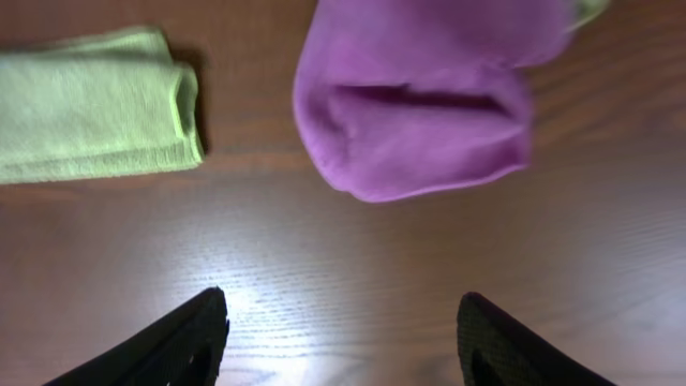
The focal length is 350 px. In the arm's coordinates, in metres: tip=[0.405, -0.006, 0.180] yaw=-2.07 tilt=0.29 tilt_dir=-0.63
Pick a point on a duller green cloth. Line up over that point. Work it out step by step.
Duller green cloth: at (99, 95)
Going straight down, the gripper lands at: (332, 200)
Gap right in the image: about -0.163 m
Gap up in the image: about 0.078 m
Image right, in the arm's axes = (cos(yaw), sin(yaw)) = (cos(-2.07), sin(-2.07)) = (-0.479, -0.878)
Image up, in the arm's axes = (-sin(yaw), cos(yaw)) = (0.878, -0.479)
Move = gap right * image right + gap up * image up = -0.163 * (-0.479, -0.878) + 0.078 * (0.878, -0.479) = (0.147, 0.106) m
Target = tip + move = (0.405, -0.006) + (0.147, 0.106) = (0.552, 0.100) m
Distance to move = sqrt(0.147^2 + 0.106^2) = 0.181 m
Lined up before the move (within 0.02 m)? 0.181 >= 0.02, so no
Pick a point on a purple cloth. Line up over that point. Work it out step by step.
Purple cloth: at (413, 101)
Going straight down, the gripper lands at: (332, 200)
Gap right in the image: about 0.055 m
Gap up in the image: about 0.074 m
Image right, in the arm's axes = (cos(yaw), sin(yaw)) = (cos(-2.07), sin(-2.07)) = (-0.479, -0.878)
Image up, in the arm's axes = (-sin(yaw), cos(yaw)) = (0.878, -0.479)
Move = gap right * image right + gap up * image up = 0.055 * (-0.479, -0.878) + 0.074 * (0.878, -0.479) = (0.039, -0.084) m
Target = tip + move = (0.405, -0.006) + (0.039, -0.084) = (0.444, -0.090) m
Distance to move = sqrt(0.039^2 + (-0.084)^2) = 0.093 m
Lined up before the move (within 0.02 m)? 0.093 >= 0.02, so no
